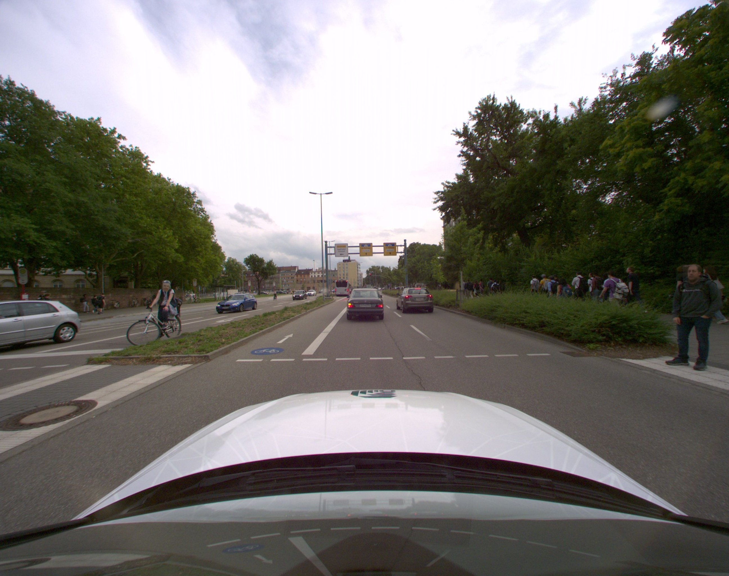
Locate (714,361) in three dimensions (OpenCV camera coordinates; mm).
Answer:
(6124, 1313, 4839)

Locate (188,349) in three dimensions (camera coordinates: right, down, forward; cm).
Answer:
(-422, 144, 635)

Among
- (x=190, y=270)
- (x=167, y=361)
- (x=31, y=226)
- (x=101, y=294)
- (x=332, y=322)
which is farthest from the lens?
(x=190, y=270)

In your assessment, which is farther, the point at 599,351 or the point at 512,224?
the point at 512,224

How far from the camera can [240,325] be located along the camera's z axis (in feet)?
33.7

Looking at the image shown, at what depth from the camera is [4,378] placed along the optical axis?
4882mm

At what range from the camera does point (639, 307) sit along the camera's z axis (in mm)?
6434

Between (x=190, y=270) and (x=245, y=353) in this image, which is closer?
(x=245, y=353)

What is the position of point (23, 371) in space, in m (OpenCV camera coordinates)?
(-6.68, 1.62, 5.27)

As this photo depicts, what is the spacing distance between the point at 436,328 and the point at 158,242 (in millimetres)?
29588

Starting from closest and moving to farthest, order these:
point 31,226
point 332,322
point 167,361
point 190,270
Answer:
point 167,361
point 332,322
point 31,226
point 190,270

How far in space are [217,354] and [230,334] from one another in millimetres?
2530

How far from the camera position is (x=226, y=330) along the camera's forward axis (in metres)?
9.21

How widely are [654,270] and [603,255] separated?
3150 millimetres

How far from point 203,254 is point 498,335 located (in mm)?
39105

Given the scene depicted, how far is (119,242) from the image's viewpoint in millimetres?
23688

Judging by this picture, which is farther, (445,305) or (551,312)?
(445,305)

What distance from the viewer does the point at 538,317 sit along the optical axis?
303 inches

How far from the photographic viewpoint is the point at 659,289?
37.1 ft

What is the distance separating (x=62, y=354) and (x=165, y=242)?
23639mm

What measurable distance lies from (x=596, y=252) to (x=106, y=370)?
19202 millimetres

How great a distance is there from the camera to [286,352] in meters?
6.22

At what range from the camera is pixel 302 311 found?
1549 centimetres
